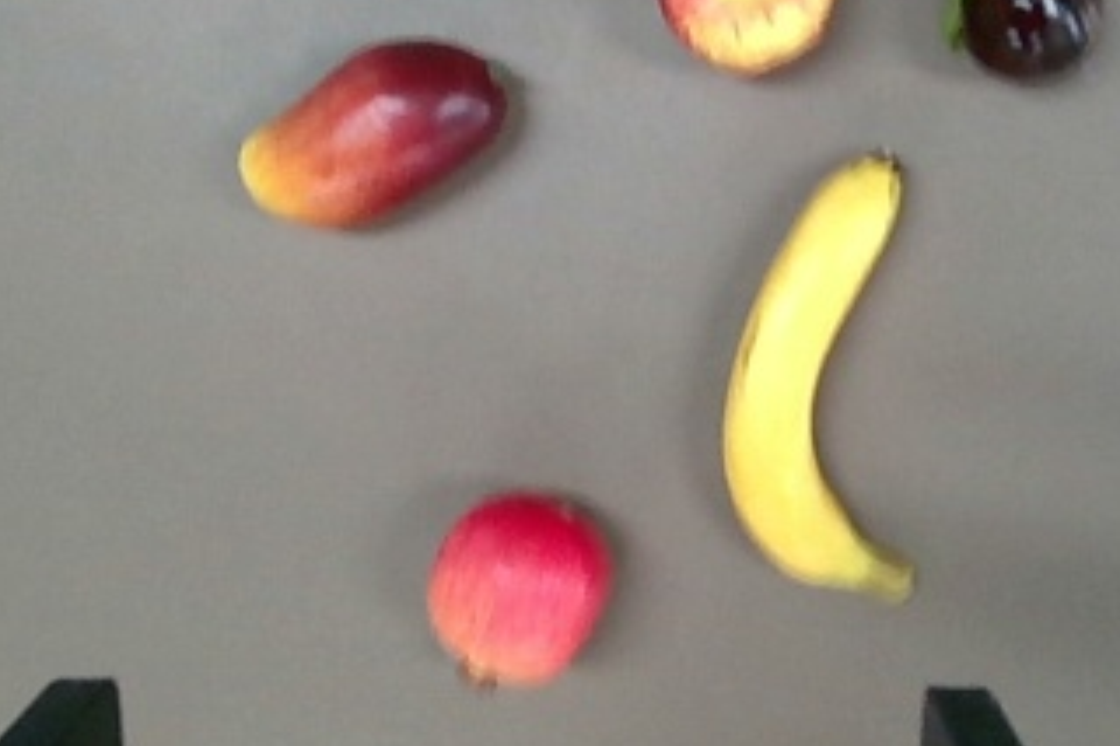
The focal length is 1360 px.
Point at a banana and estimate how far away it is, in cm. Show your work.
Pixel: (792, 516)
Endpoints: (809, 196), (819, 581)
Apparent size = sqrt((819 - 809)^2 + (581 - 196)^2) = 385 px
Physical size: about 16.6 cm
Depth = focal length * physical size / apparent size = 1360 * 16.6 / 385 = 58.6 cm
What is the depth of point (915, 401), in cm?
60.5
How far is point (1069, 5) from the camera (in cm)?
54.0
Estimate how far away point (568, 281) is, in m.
0.622
